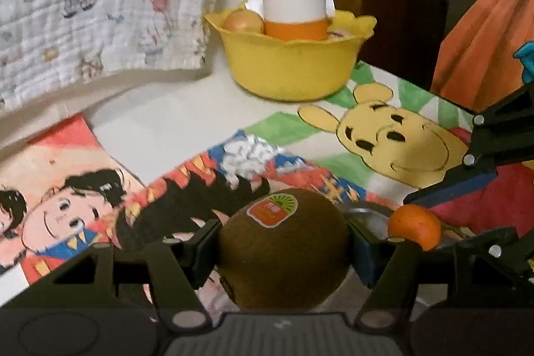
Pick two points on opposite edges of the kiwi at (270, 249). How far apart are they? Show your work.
Real size ≈ 5.6 cm
Opposite edges: (219, 249), (348, 249)
Size in the image = 348 - 219 = 129 px
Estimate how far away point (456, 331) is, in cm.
4.9
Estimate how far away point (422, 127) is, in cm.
38.2
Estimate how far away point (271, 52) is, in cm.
34.0
